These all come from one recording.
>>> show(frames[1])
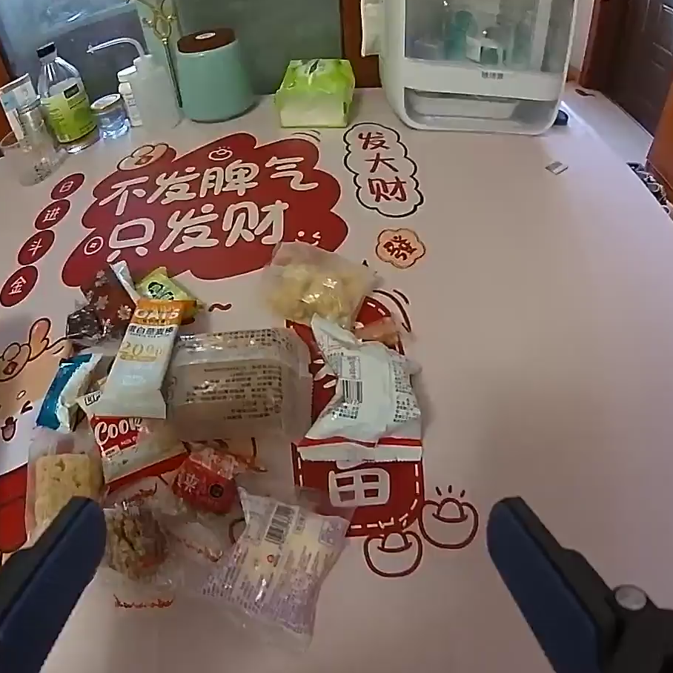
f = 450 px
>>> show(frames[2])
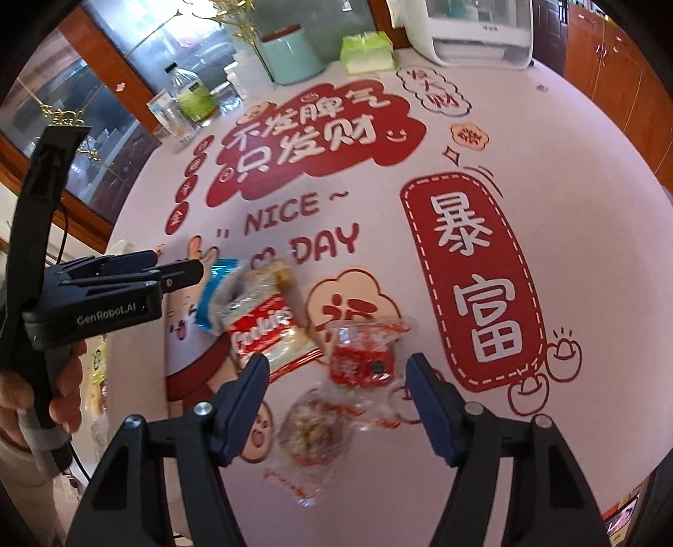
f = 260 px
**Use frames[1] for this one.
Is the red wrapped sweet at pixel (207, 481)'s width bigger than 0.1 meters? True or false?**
false

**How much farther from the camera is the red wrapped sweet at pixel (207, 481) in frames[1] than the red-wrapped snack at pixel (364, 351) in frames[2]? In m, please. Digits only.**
0.121

